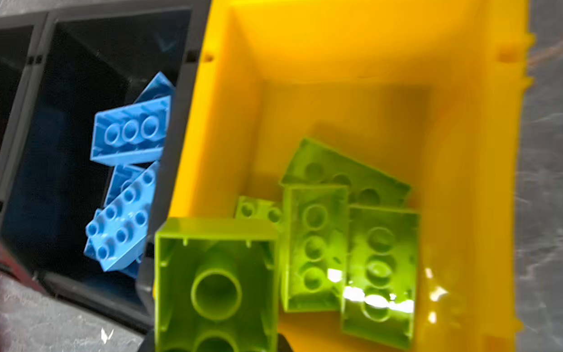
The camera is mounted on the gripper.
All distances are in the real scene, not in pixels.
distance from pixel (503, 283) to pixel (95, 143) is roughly twenty-one centimetres
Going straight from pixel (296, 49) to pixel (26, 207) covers eighteen centimetres.
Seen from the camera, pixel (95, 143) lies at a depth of eighteen centimetres.
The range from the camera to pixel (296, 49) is seventeen centimetres.
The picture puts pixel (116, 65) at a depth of twenty-one centimetres.
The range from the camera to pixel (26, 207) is sixteen centimetres.
